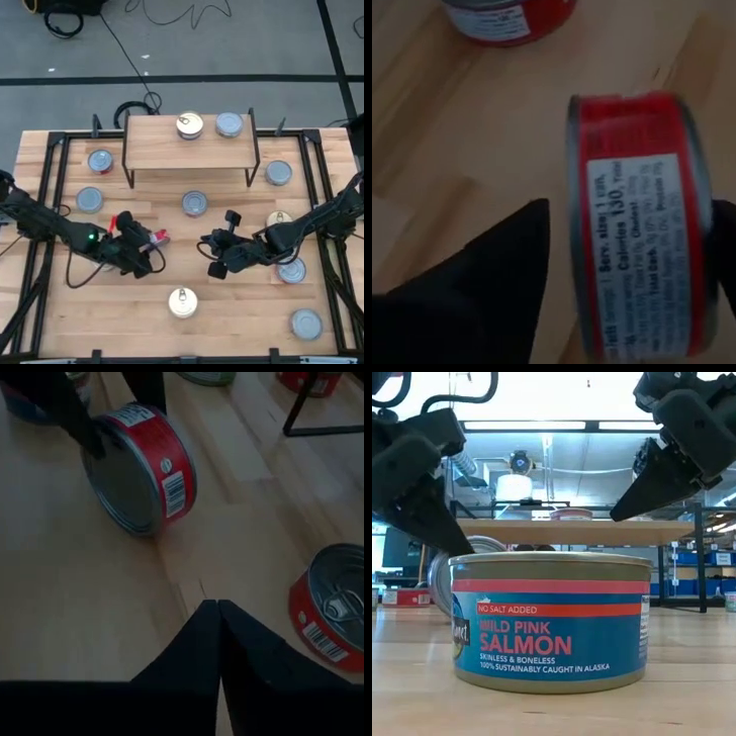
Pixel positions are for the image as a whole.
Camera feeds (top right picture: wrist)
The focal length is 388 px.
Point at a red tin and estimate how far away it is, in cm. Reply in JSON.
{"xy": [640, 215], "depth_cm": 8.9}
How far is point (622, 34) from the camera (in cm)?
22.4
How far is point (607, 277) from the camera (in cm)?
8.8
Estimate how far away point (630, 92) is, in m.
0.203
